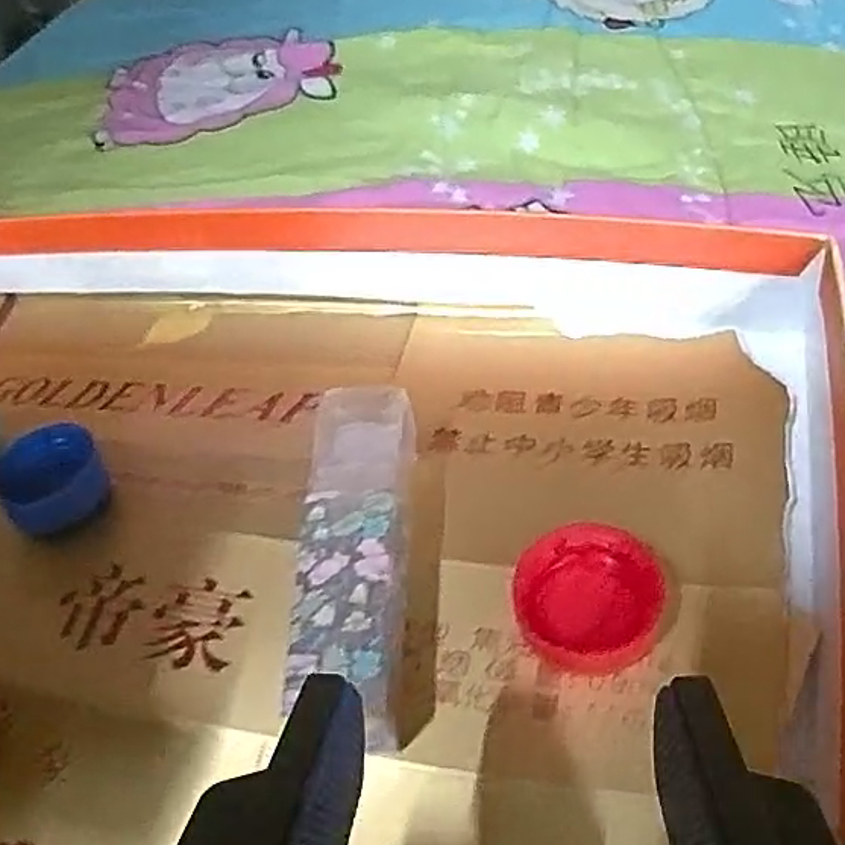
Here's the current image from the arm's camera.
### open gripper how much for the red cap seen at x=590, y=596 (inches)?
1.2 inches.

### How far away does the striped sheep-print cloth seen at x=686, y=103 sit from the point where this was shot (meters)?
0.333 meters.

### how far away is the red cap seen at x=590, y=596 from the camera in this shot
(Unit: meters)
0.185 meters.

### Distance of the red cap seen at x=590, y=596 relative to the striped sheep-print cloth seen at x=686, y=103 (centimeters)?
22.4 centimeters.

